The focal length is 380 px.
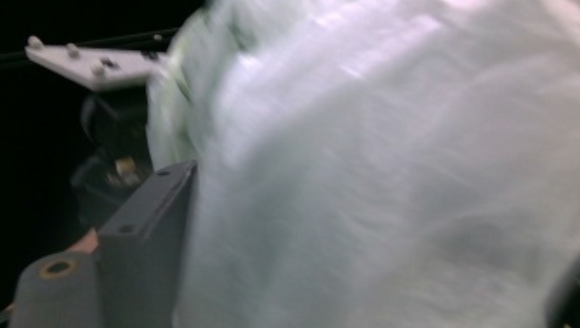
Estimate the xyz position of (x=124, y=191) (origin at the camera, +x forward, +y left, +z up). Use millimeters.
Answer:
(178, 79, -13)

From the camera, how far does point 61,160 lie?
3.843 feet

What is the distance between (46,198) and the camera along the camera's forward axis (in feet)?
3.858

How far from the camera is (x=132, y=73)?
0.178 m

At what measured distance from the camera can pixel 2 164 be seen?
3.593 feet

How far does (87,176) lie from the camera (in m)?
0.183

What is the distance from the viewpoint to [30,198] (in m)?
1.160

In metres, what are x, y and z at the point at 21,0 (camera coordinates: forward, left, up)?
(1.013, 0.735, 0.448)

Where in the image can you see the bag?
(405,169)

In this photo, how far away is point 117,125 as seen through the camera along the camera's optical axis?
0.571ft

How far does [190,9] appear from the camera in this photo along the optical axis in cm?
125.4

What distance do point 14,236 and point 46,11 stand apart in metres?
0.691
